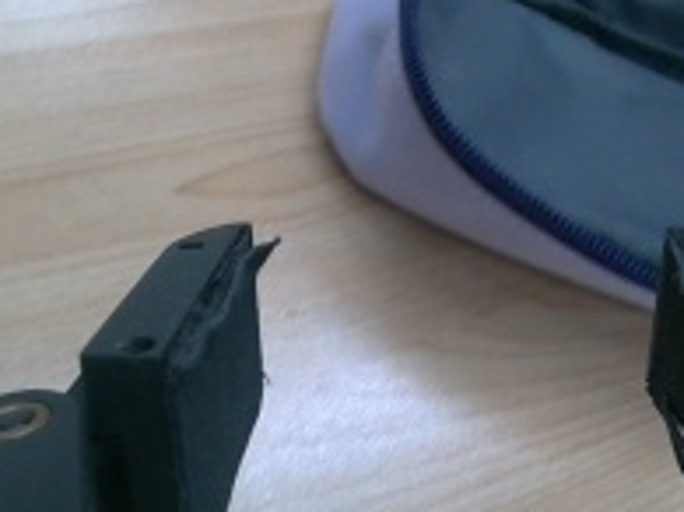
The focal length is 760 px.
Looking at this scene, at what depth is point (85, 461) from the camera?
0.226 feet

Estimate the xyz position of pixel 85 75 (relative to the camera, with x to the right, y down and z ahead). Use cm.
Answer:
(-5.9, -4.2, 18.6)

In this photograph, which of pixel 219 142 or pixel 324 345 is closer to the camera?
pixel 324 345

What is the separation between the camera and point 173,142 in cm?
18.3

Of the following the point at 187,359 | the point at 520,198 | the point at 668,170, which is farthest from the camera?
the point at 668,170

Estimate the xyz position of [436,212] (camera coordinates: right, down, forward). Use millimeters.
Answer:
(22, -10, 172)

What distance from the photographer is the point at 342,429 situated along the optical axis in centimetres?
15.6

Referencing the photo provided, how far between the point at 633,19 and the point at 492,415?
14.9 cm

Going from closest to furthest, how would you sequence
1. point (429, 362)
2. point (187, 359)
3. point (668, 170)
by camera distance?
1. point (187, 359)
2. point (429, 362)
3. point (668, 170)

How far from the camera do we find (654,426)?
6.98 inches

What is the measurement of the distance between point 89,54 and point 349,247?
7.7cm

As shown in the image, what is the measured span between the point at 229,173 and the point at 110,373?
110 mm

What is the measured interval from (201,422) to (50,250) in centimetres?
9.0

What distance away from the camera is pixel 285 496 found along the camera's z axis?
146 mm

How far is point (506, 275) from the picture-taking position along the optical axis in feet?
0.62

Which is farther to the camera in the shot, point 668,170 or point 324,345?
point 668,170

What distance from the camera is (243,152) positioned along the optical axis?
0.613 ft

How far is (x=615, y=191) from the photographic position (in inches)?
7.96

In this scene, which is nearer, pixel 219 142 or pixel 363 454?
pixel 363 454

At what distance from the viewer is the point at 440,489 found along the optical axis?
155 mm

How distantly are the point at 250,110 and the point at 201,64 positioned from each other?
0.057ft

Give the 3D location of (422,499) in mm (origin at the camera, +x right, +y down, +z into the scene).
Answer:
(17, 50, 152)

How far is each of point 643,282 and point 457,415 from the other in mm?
49
